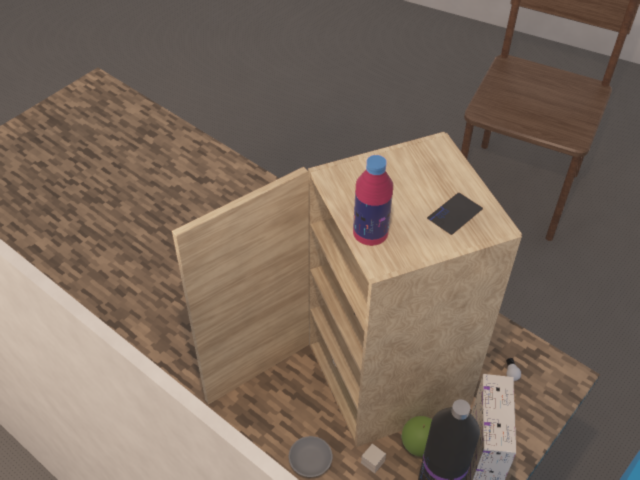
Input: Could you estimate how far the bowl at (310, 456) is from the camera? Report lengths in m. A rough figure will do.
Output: 1.6 metres from the camera.
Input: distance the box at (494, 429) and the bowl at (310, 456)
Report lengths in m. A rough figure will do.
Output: roughly 0.4 metres
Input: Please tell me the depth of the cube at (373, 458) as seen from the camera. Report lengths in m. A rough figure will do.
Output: Looks like 1.6 metres.
